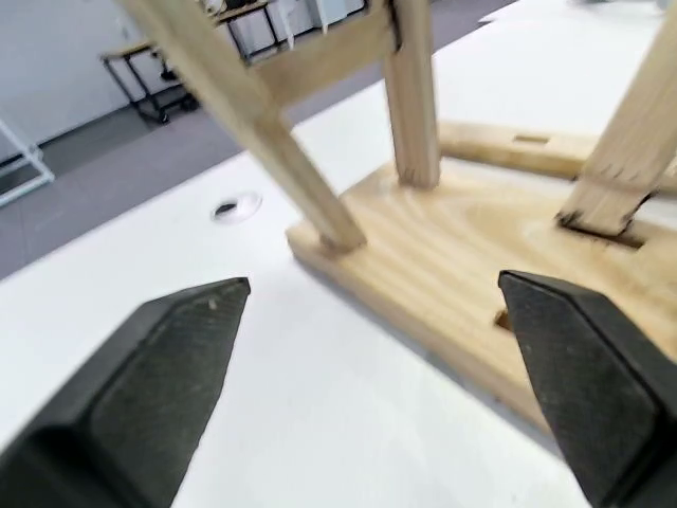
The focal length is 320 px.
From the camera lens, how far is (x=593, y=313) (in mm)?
63

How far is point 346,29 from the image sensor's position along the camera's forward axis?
0.616 feet

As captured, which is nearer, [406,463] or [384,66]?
[406,463]

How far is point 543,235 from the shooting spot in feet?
0.686

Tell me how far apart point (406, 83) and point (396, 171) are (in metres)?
0.083

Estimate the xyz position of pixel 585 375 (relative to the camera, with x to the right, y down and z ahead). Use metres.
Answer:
(0.046, 0.020, 0.062)

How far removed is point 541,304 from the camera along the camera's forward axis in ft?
0.252

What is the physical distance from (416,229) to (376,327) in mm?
80

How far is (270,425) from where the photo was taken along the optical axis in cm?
18.3

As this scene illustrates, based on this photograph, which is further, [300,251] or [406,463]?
[300,251]

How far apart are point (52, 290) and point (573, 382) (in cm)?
42.6

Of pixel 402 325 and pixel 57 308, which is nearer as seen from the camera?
pixel 402 325

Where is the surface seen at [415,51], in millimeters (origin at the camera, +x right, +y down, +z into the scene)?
(44, -144, 211)

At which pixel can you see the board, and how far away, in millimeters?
(455, 248), 217 millimeters

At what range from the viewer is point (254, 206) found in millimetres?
353

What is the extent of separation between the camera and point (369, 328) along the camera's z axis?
21.2 cm

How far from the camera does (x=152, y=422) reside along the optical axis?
57 mm

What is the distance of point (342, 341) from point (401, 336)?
39 mm
